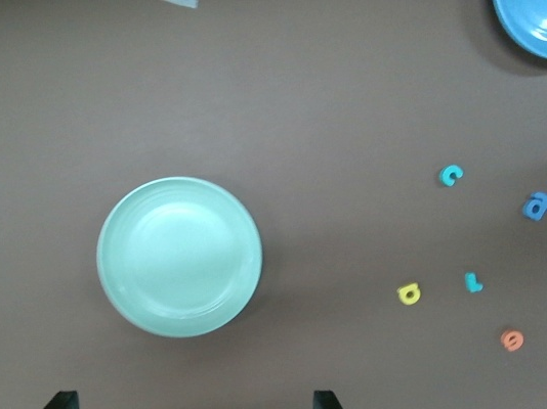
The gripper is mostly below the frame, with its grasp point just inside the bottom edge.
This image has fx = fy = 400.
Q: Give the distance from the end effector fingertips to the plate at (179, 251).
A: 13.4 inches, roughly.
